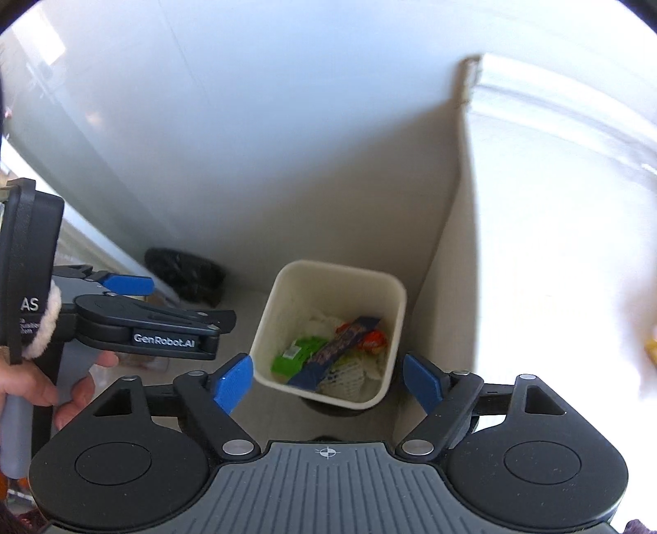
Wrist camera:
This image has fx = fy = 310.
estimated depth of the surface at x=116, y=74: 29 cm
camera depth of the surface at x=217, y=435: 6 cm
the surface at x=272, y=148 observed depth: 41 cm
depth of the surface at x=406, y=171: 40 cm
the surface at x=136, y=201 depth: 62 cm
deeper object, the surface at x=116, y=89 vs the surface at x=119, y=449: The surface at x=116, y=89
